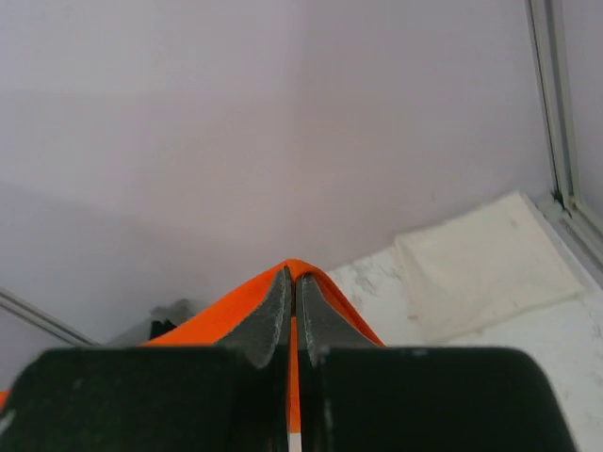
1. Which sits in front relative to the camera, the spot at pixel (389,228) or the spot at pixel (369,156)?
The spot at pixel (369,156).
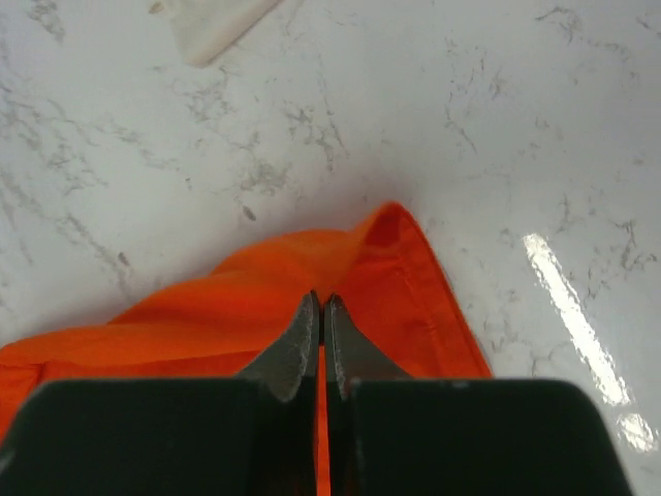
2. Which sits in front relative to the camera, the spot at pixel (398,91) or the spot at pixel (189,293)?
The spot at pixel (398,91).
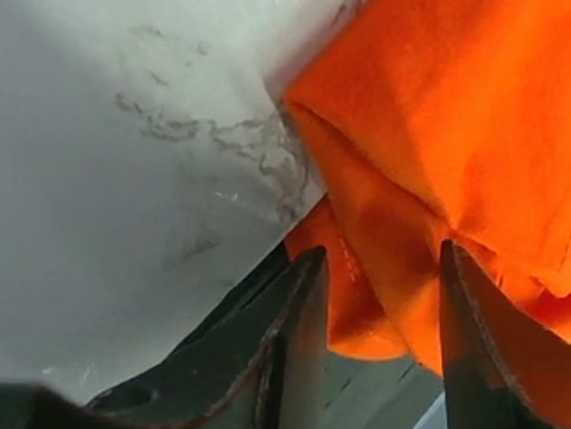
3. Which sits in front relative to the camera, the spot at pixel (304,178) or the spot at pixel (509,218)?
The spot at pixel (304,178).
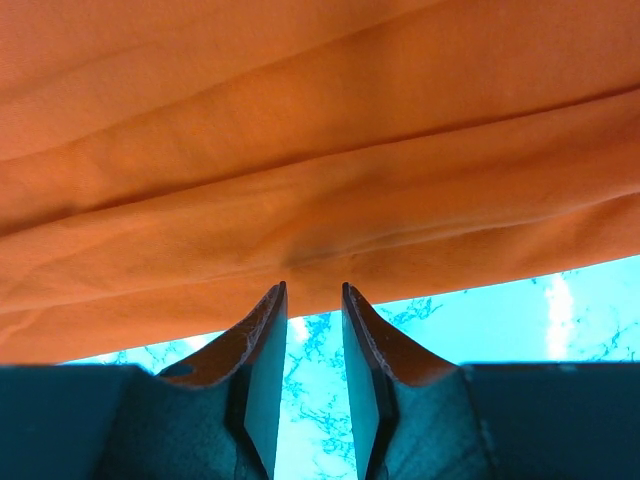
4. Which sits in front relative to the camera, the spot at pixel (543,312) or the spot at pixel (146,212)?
The spot at pixel (146,212).
